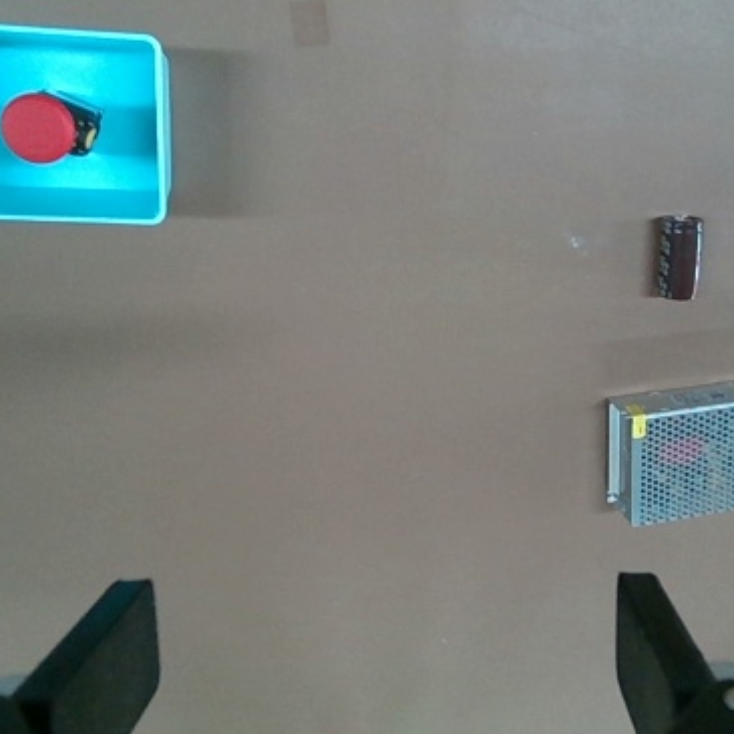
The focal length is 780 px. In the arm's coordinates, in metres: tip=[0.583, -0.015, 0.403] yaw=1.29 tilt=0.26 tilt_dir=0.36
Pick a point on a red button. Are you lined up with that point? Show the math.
Red button: pixel (39, 129)
Spot straight below the gripper: (331, 222)
Offset right in the image ≈ -0.160 m
Offset up in the image ≈ 0.077 m
Image right, in the arm's axes = (cos(yaw), sin(yaw)) = (cos(1.29), sin(1.29)) = (0.277, 0.961)
Image up, in the arm's axes = (-sin(yaw), cos(yaw)) = (-0.961, 0.277)
Move = offset right × image right + offset up × image up = -0.160 × (0.277, 0.961) + 0.077 × (-0.961, 0.277) = (-0.118, -0.132) m
Target = tip + move = (0.583, -0.015) + (-0.118, -0.132) = (0.465, -0.147) m
Length of the move = √((-0.118)² + (-0.132)²) = 0.177 m
Lined up (within 0.02 m)? 0.177 ≥ 0.02, so no
